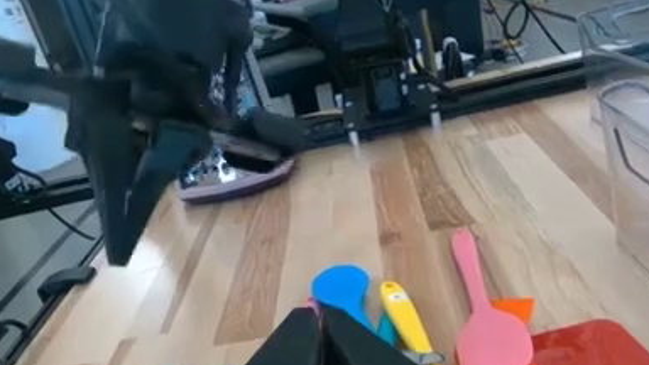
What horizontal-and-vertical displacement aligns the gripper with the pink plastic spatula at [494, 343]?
Right 4.4 inches, down 4.0 inches
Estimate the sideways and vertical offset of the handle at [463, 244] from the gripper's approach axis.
Right 5.6 inches, down 3.9 inches
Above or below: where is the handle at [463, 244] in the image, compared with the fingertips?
Above
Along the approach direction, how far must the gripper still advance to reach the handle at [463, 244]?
12.3 inches
